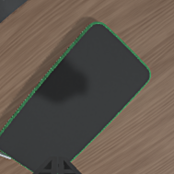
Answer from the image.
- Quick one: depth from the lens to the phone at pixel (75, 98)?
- 17 centimeters
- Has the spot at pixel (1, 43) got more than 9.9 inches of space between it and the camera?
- No
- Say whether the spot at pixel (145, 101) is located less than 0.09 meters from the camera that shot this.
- No
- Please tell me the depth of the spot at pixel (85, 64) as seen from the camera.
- 17 centimeters
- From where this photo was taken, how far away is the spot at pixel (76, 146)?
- 18 centimeters
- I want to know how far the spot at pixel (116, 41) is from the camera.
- 16 centimeters
